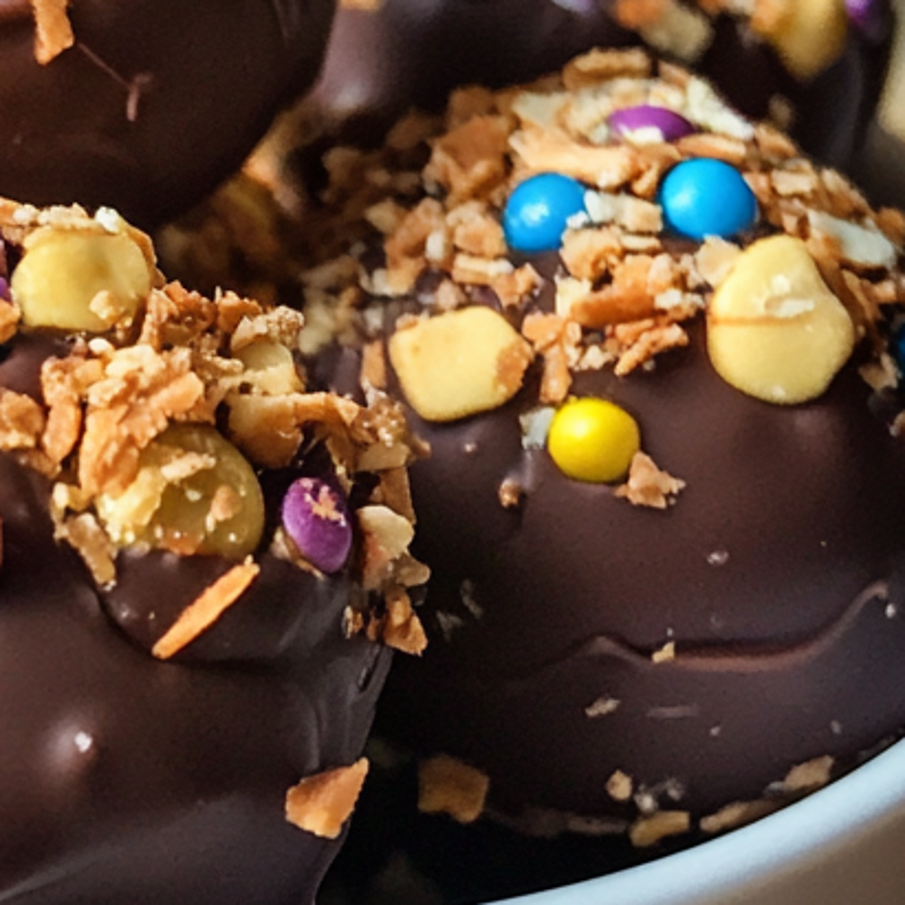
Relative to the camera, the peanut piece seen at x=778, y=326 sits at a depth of 0.22 m.
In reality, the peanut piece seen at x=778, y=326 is 0.01 m wide.
